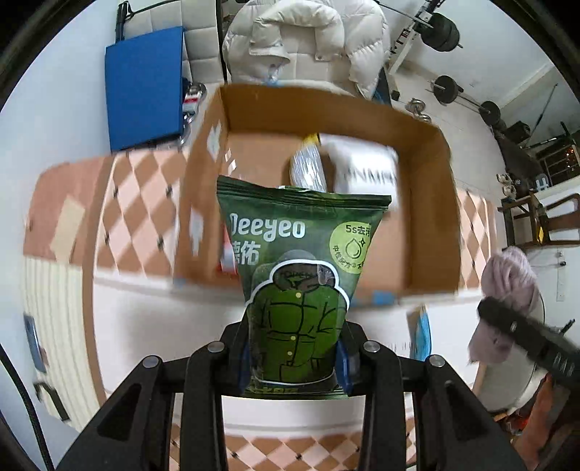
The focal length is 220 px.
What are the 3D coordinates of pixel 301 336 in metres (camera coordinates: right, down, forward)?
(0.004, 0.035, 0.081)

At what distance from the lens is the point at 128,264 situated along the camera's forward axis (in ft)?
0.94

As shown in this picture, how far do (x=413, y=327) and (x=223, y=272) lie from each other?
324 millimetres

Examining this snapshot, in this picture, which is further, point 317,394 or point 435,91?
point 435,91

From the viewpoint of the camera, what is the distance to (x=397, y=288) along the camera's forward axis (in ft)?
1.05

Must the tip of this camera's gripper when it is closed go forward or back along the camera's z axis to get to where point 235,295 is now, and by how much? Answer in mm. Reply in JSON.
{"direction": "forward", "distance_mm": 172}

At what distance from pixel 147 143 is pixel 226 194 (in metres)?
0.78

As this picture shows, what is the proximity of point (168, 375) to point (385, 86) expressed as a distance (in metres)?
1.63

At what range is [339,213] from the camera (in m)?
0.08

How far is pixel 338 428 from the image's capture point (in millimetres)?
288

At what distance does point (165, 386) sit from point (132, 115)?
0.83 meters

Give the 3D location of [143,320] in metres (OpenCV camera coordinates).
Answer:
(-0.231, 0.117, 0.278)

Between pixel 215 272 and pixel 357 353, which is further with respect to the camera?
pixel 215 272

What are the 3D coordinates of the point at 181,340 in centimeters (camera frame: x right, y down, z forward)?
(-16.4, 14.1, 28.3)

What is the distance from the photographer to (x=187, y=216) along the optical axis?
21.9cm

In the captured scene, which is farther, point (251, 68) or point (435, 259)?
point (251, 68)

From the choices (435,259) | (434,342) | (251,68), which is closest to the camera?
(435,259)

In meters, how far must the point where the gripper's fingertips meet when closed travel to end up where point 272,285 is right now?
0.06

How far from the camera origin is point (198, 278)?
0.26 m

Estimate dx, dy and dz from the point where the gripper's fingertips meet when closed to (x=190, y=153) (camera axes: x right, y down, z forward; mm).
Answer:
(-107, -133, 75)

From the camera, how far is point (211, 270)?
0.30m

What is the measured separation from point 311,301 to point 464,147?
6.887 ft

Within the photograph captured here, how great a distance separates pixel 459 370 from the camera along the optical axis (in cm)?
32.6

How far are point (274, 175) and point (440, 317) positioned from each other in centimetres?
38.9

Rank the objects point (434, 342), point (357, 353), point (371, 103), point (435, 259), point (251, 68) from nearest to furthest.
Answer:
point (357, 353)
point (371, 103)
point (435, 259)
point (434, 342)
point (251, 68)

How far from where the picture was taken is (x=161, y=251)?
0.30 metres

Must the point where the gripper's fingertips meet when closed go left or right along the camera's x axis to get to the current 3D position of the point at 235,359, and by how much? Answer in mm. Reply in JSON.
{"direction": "left", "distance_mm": 19}
